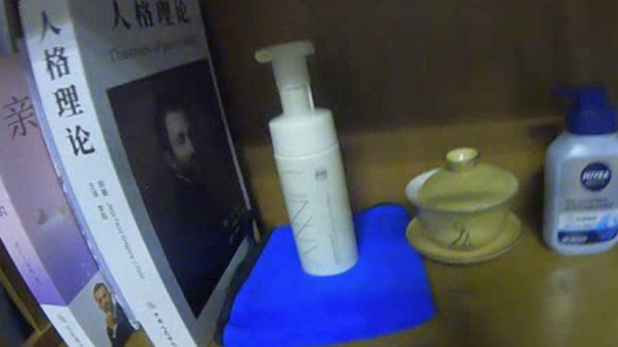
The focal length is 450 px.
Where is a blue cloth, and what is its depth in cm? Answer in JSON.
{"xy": [298, 312], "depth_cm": 27.0}
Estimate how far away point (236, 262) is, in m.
0.337
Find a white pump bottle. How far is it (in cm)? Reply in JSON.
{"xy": [304, 133], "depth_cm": 27.3}
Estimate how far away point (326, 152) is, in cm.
28.1
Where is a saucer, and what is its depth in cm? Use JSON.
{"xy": [431, 250], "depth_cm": 31.9}
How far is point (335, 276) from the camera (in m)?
0.300
